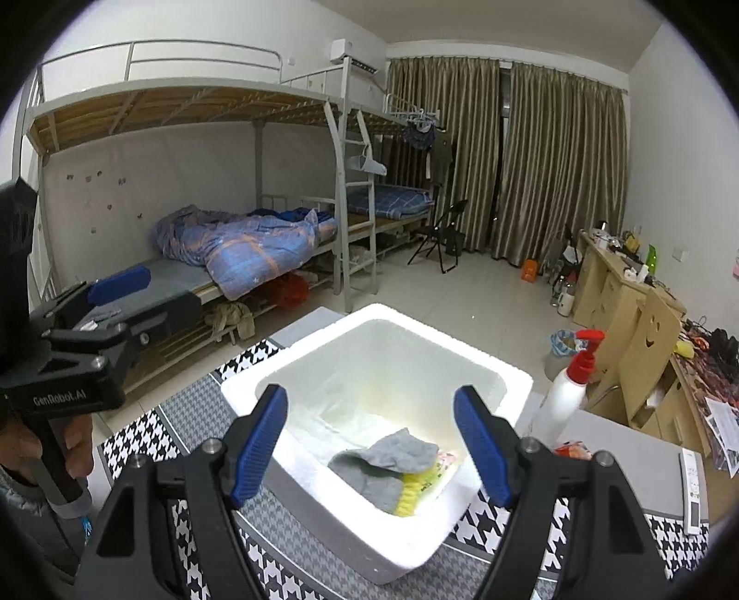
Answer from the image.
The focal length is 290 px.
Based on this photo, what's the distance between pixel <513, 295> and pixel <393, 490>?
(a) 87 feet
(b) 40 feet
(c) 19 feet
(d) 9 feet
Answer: d
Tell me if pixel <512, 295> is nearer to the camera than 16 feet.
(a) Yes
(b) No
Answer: a
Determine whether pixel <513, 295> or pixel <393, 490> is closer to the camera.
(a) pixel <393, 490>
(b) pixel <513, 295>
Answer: a
